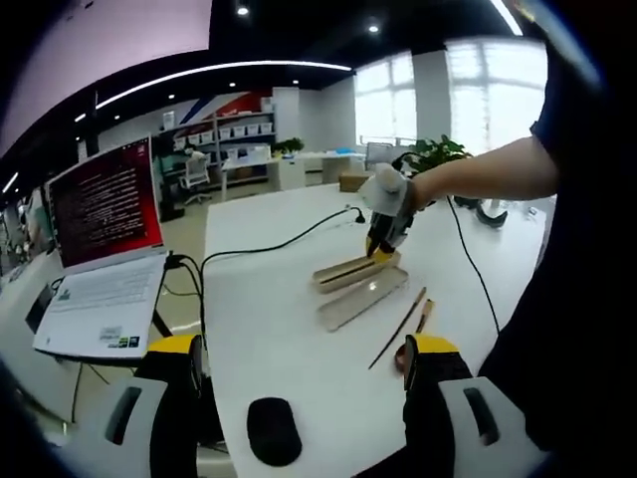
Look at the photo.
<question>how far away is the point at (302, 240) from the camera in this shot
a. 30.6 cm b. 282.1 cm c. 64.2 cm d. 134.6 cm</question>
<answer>c</answer>
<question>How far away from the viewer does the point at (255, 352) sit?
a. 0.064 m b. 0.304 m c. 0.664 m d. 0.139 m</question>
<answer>b</answer>
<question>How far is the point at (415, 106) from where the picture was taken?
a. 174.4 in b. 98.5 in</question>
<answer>b</answer>
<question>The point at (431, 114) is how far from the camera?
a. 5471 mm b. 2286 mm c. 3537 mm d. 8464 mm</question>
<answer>b</answer>
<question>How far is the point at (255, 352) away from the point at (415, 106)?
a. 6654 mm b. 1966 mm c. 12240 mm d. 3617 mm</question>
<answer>d</answer>
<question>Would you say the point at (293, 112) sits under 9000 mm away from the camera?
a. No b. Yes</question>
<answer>b</answer>
